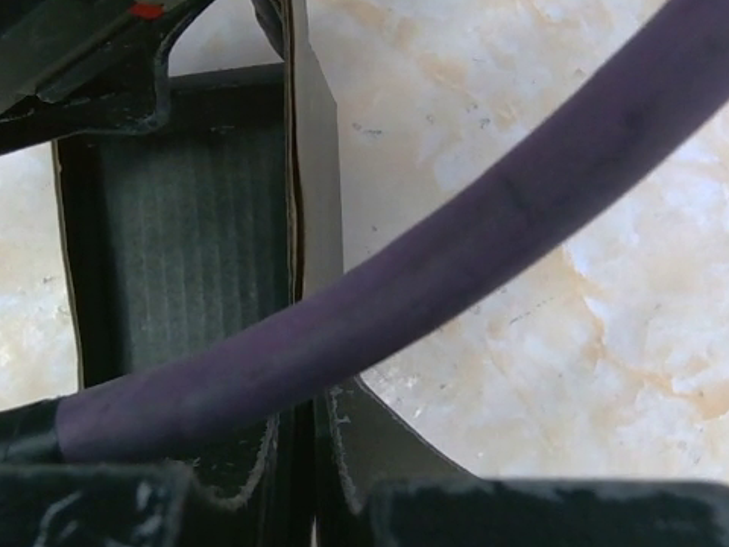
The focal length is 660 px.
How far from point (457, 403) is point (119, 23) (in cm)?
18.8

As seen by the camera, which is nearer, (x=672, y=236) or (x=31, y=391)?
(x=31, y=391)

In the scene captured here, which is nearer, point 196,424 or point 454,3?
point 196,424

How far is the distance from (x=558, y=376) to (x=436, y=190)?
0.08 meters

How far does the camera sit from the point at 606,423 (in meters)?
0.25

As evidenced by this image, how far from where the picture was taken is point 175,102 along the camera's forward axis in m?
0.21

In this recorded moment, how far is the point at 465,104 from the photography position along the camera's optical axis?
233 millimetres

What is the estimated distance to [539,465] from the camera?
9.93 inches

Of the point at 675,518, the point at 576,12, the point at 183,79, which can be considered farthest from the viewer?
the point at 576,12

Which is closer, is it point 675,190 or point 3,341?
point 3,341

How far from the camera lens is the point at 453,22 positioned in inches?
9.03

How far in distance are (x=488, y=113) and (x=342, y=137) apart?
0.05 metres

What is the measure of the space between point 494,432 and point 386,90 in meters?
0.13

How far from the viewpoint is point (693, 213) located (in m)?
0.25

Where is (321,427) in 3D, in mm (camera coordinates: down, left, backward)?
(21, 6, -91)

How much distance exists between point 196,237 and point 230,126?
39 mm

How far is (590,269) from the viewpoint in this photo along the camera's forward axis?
0.808ft

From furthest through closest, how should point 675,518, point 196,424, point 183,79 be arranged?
point 183,79
point 196,424
point 675,518

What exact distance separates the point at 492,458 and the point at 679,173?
0.12 m

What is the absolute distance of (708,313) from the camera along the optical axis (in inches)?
10.01

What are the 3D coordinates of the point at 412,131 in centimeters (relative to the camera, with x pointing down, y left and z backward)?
(-5.0, -1.7, -23.2)

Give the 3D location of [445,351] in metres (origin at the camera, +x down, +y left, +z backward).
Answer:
(0.028, -0.029, -0.243)

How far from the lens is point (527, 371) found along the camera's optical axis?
24.7 cm
